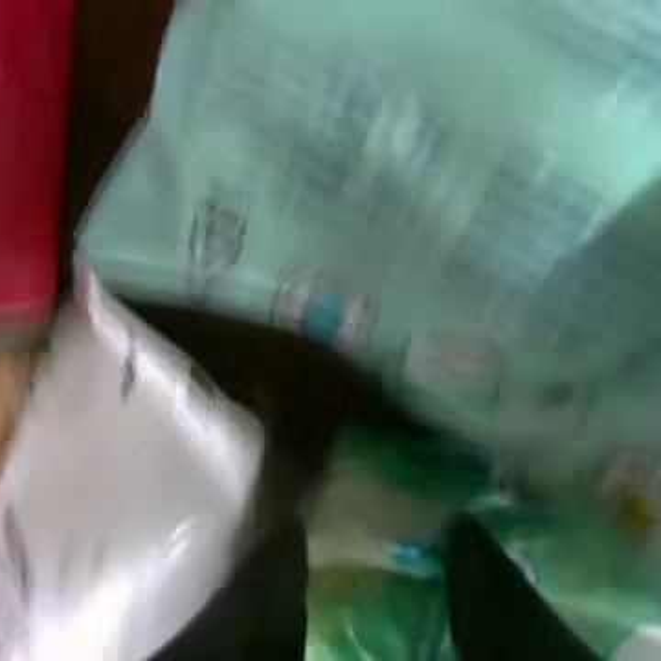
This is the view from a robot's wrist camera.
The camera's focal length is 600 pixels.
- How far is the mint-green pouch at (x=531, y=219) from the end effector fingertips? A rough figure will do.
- Approx. 57mm.
